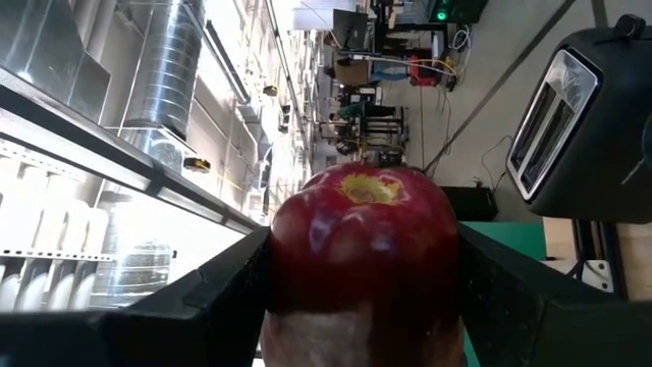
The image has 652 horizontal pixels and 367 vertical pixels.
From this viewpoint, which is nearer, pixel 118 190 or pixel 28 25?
pixel 28 25

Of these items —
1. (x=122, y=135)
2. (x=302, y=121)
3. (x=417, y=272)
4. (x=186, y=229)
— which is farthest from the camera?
(x=302, y=121)

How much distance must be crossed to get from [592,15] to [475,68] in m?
1.705

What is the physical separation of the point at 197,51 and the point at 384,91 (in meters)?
4.265

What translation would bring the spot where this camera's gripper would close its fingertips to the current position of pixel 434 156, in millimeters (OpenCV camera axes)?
(1642, -401, 4848)

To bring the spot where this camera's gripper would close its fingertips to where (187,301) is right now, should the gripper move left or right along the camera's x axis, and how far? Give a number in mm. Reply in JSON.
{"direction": "left", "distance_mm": 35}

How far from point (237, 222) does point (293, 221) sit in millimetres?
3478

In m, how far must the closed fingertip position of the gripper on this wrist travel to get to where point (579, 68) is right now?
0.424

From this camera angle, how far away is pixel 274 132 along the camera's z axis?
5.439 metres

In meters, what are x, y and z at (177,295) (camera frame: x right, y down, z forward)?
(-0.027, 0.021, 0.061)

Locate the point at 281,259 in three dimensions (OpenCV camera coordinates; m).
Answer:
(-0.011, 0.021, 0.088)

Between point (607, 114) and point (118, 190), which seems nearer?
point (607, 114)

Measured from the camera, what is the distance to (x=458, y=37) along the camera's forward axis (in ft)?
12.879

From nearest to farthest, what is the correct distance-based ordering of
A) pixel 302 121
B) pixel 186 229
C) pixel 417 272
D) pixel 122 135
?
pixel 417 272, pixel 122 135, pixel 186 229, pixel 302 121

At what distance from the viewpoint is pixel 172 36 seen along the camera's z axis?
290.8 cm

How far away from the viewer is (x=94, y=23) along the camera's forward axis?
2464 millimetres

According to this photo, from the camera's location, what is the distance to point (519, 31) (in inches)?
102.60

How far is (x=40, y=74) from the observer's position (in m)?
1.444

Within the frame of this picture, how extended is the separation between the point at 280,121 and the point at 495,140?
3.473m

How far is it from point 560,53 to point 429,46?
15.776 ft

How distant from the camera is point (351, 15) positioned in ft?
13.920

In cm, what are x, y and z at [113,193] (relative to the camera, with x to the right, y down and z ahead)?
(-143.2, 7.7, 222.4)

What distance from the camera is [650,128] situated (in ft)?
1.036

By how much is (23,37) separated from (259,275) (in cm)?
193.1

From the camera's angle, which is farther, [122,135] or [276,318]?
[122,135]

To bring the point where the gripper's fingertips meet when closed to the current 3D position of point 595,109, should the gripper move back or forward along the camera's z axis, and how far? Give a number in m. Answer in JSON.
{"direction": "forward", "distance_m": 0.253}

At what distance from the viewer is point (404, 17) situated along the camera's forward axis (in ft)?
13.003
